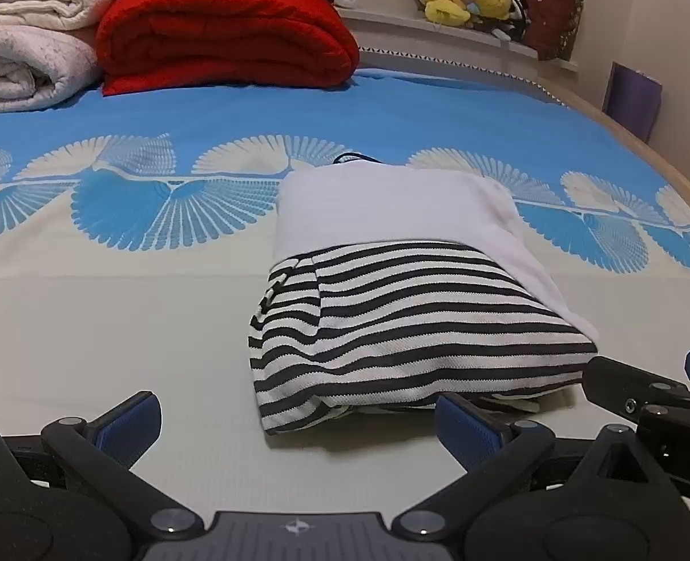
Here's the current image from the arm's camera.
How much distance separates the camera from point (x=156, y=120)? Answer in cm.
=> The camera is 66.9 centimetres from point (x=156, y=120).
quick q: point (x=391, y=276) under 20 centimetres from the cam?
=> no
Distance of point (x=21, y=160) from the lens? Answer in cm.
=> Close to 52.4 centimetres.
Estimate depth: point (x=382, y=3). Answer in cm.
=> I'd estimate 169.5 centimetres.
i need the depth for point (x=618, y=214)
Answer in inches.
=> Close to 25.3 inches.
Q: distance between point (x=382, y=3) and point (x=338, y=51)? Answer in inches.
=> Just about 47.6 inches.
